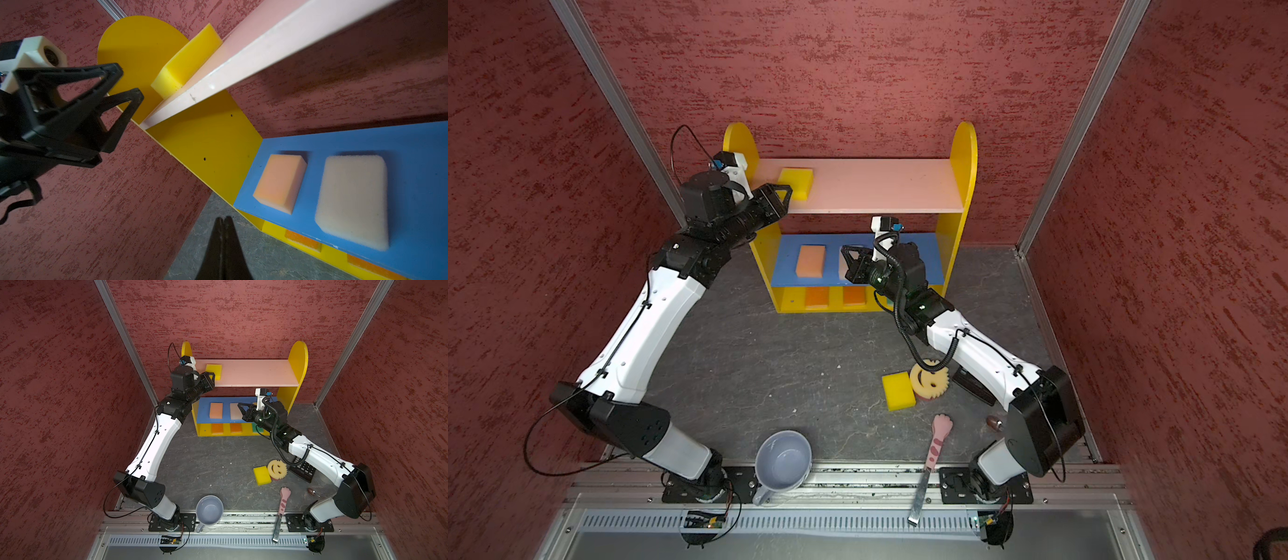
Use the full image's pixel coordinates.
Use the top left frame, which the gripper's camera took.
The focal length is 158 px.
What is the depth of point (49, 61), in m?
0.19
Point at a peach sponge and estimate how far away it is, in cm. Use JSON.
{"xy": [281, 181], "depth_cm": 29.6}
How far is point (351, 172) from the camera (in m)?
0.23
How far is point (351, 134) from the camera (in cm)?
29.5
